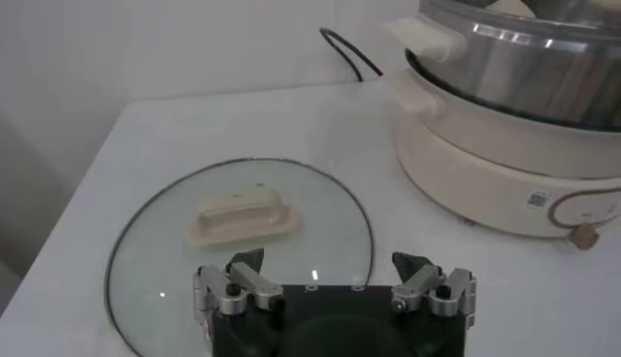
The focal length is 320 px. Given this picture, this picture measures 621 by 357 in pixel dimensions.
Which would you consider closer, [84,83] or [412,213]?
[412,213]

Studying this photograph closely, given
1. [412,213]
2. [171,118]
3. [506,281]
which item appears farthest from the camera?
[171,118]

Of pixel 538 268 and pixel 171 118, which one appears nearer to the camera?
pixel 538 268

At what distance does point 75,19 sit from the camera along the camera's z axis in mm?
501

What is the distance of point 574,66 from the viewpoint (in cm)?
24.8

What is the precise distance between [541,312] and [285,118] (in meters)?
0.437

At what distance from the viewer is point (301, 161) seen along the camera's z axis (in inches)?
18.59

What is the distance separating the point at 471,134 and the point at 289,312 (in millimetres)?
272

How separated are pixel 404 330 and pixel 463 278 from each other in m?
0.051

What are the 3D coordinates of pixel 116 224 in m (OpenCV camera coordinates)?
(-0.237, 0.054, 0.384)

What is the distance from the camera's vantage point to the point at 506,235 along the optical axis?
1.219 ft

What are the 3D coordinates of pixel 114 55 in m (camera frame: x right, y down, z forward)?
(-0.341, -0.213, 0.543)

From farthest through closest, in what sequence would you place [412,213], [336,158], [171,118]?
[171,118]
[336,158]
[412,213]

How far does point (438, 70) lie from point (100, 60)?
1.795 ft

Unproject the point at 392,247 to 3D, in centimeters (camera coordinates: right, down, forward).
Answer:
(9.1, 7.7, 36.2)

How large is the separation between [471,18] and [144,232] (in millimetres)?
401

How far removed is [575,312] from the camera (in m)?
0.303

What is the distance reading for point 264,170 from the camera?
44.8 centimetres

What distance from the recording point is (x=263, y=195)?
33.3cm

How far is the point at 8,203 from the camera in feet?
2.218

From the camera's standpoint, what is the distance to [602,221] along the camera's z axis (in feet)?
1.116

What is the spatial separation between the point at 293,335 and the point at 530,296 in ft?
0.971

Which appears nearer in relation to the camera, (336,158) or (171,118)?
(336,158)
